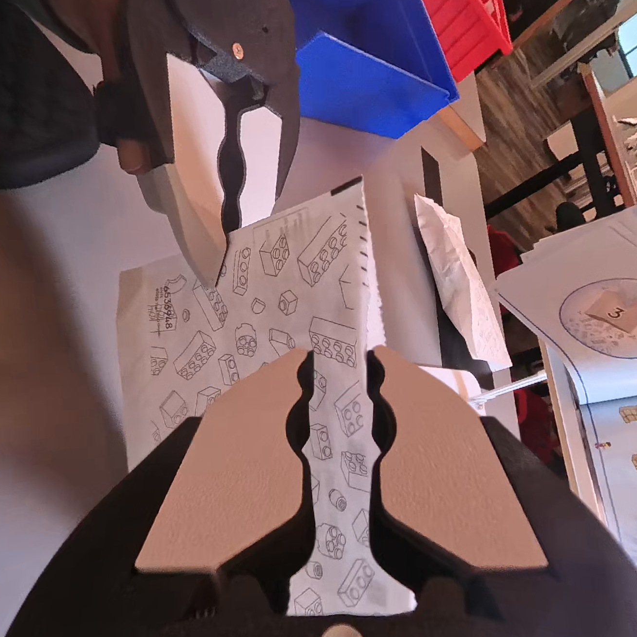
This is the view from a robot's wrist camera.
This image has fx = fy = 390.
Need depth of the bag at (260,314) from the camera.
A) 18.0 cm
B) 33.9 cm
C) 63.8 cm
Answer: A
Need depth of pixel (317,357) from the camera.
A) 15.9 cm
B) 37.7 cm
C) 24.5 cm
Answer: A
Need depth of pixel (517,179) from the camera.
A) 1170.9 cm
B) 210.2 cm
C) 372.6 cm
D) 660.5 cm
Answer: C
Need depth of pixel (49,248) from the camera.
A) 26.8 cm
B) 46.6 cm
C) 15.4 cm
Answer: A
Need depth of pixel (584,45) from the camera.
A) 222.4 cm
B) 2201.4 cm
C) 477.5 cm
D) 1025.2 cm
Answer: C
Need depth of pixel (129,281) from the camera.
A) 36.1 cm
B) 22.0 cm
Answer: B
